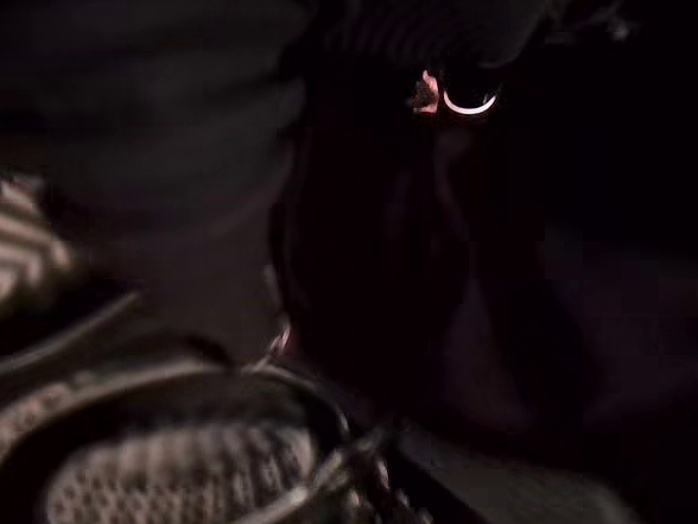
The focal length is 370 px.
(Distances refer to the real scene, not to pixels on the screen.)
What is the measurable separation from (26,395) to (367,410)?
110 mm

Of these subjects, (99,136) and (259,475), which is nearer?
(99,136)

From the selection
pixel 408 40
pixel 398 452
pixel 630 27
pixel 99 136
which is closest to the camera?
pixel 99 136

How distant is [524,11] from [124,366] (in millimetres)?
139

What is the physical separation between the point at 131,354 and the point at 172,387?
0.060ft

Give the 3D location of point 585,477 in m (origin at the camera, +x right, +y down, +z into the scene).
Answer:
(0.072, 0.065, 0.113)

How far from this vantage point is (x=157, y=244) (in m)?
0.06

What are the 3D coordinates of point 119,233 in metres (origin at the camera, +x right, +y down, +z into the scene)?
(-0.037, -0.005, 0.059)

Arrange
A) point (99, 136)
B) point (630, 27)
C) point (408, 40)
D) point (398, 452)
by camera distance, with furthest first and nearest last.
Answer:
1. point (630, 27)
2. point (398, 452)
3. point (408, 40)
4. point (99, 136)

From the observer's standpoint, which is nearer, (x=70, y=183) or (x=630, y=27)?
(x=70, y=183)

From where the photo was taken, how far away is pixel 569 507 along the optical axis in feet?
0.34

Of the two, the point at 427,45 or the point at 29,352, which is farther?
the point at 29,352

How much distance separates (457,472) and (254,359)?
6.6 centimetres

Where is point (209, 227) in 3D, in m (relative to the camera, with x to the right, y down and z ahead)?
(-0.024, -0.006, 0.065)

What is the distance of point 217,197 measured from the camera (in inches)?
2.39

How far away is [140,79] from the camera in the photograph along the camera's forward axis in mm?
44

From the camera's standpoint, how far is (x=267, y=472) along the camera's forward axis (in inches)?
4.26

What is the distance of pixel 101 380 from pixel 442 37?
0.434 ft

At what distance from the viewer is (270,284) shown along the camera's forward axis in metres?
0.08

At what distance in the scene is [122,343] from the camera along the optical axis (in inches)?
4.74

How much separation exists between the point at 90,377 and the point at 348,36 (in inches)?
4.83

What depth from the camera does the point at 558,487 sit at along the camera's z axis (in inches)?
4.17

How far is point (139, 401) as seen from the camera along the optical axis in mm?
115
